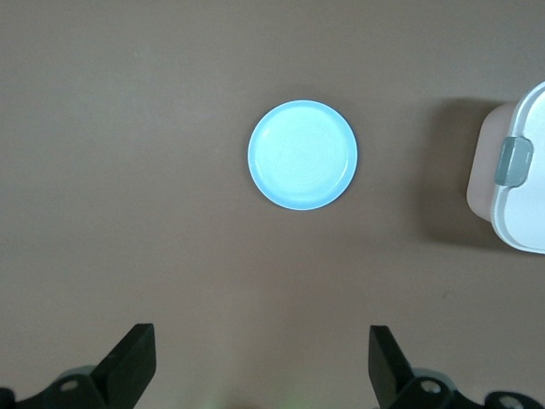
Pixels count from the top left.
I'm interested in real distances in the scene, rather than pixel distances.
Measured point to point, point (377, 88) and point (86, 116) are 50.4 cm apart.
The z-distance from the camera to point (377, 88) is 61.2 cm.
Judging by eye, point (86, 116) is 64.1 cm from the camera.
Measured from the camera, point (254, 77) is 61.7 cm away.
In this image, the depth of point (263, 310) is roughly 68.9 cm.
